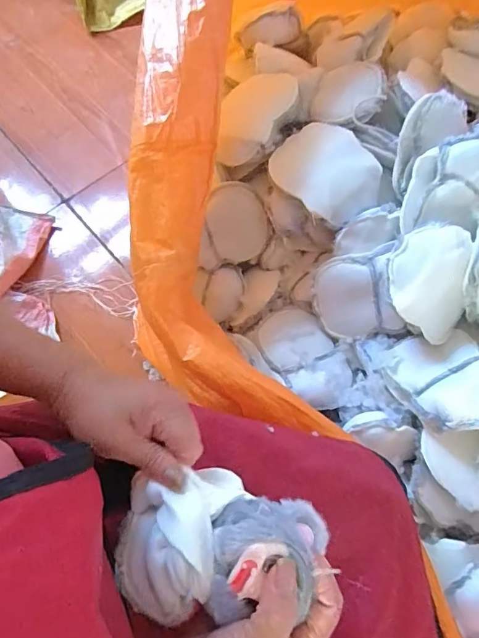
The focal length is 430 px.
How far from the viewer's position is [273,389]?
57.7cm

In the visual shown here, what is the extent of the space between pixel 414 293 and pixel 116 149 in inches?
32.85

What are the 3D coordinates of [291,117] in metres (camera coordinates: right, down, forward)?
(0.087, -0.336, 0.724)

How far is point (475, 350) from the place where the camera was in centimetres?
59.8

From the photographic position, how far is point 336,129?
27.73 inches

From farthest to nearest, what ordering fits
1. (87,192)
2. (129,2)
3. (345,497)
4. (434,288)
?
(129,2), (87,192), (434,288), (345,497)

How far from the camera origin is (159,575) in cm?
29.9

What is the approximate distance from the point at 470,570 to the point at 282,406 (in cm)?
31.2

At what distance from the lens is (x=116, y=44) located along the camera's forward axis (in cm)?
128.0

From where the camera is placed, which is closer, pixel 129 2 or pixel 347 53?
pixel 347 53

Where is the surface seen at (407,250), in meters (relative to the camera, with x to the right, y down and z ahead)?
(0.223, -0.092, 0.578)

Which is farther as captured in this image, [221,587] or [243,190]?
[243,190]

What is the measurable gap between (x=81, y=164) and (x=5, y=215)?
0.780ft

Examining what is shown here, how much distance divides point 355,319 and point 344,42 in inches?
21.19

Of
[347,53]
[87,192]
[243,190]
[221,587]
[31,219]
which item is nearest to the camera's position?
[221,587]

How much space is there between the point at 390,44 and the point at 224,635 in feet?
3.40

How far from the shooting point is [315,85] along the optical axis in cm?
74.9

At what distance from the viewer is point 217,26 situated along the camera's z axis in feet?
1.82

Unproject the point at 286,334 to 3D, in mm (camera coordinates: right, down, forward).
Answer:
(77, 25, 719)

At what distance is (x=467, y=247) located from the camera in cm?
57.5

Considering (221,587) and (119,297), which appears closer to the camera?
(221,587)

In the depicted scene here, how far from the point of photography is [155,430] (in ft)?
1.07

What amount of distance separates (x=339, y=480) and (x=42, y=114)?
1221mm
